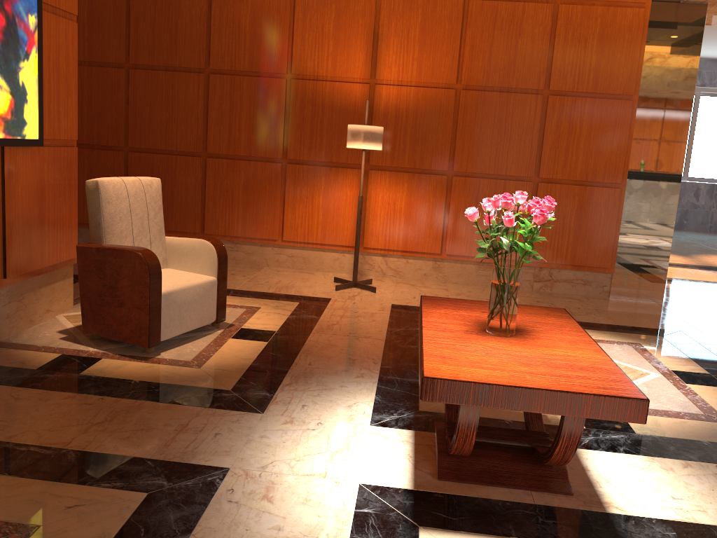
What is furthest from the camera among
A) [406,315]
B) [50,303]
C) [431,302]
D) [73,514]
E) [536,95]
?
[536,95]

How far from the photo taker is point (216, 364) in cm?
348

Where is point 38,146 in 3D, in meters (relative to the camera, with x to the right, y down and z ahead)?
(-1.87, -0.57, 3.62)

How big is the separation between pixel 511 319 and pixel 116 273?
2.26 metres

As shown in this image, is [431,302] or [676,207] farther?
[676,207]

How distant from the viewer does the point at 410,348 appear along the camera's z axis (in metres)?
4.00

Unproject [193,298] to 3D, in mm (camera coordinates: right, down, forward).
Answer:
(-1017, 337, 3826)

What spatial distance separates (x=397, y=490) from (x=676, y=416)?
5.71 feet

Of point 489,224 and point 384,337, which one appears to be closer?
point 489,224

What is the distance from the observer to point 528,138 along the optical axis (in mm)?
5765

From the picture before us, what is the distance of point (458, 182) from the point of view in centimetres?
589

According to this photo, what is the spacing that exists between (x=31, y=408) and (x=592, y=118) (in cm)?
500

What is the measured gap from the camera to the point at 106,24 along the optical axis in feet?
19.6

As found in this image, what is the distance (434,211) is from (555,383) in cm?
398

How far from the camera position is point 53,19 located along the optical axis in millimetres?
3785

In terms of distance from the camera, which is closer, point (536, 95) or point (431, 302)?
point (431, 302)

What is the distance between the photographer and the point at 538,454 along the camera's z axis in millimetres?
2505

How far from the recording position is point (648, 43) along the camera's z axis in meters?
5.58

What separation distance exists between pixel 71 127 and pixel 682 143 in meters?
5.11

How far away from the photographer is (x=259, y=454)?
2522 mm

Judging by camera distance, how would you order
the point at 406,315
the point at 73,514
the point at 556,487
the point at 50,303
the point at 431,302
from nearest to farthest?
1. the point at 73,514
2. the point at 556,487
3. the point at 431,302
4. the point at 50,303
5. the point at 406,315

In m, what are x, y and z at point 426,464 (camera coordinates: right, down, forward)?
(0.28, 0.90, 2.54)

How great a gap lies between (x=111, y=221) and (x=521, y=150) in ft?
12.2
